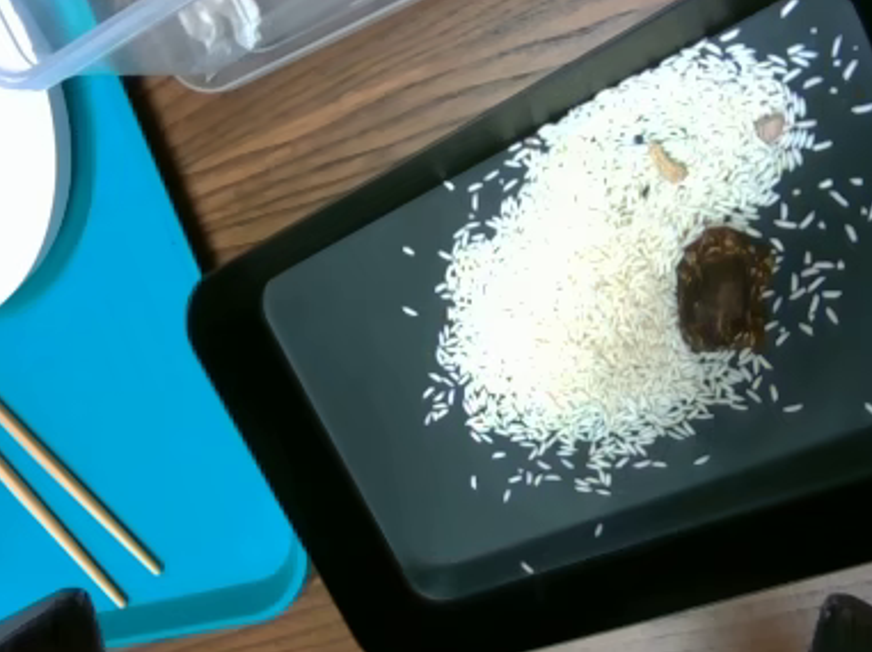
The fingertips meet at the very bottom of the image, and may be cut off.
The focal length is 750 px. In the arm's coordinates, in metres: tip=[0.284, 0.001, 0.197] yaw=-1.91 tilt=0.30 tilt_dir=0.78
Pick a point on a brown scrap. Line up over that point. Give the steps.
Brown scrap: pixel (724, 271)
Where the gripper would land: (596, 303)
Error right in the picture ≈ 0.044 m
Error up in the picture ≈ 0.016 m
Picture right, in the arm's axes = (cos(yaw), sin(yaw)) = (cos(-1.91), sin(-1.91)) = (-0.333, -0.943)
Picture up, in the arm's axes = (-sin(yaw), cos(yaw)) = (0.943, -0.333)
Move = error right × picture right + error up × picture up = 0.044 × (-0.333, -0.943) + 0.016 × (0.943, -0.333) = (0.000, -0.047) m
Target = tip + move = (0.284, 0.001) + (0.000, -0.047) = (0.284, -0.046) m
Distance to move = √(0.000² + (-0.047)²) = 0.047 m
Lined up before the move (within 0.02 m)? 0.047 ≥ 0.02, so no
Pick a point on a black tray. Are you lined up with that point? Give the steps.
Black tray: pixel (831, 488)
Where the gripper would land: (596, 303)
Error right in the picture ≈ 0.091 m
Error up in the picture ≈ -0.063 m
Picture right, in the arm's axes = (cos(yaw), sin(yaw)) = (cos(-1.91), sin(-1.91)) = (-0.333, -0.943)
Picture up, in the arm's axes = (-sin(yaw), cos(yaw)) = (0.943, -0.333)
Move = error right × picture right + error up × picture up = 0.091 × (-0.333, -0.943) + (-0.063) × (0.943, -0.333) = (-0.090, -0.065) m
Target = tip + move = (0.284, 0.001) + (-0.090, -0.065) = (0.194, -0.064) m
Distance to move = √((-0.090)² + (-0.065)²) = 0.111 m
Lined up (within 0.02 m)? 0.111 ≥ 0.02, so no
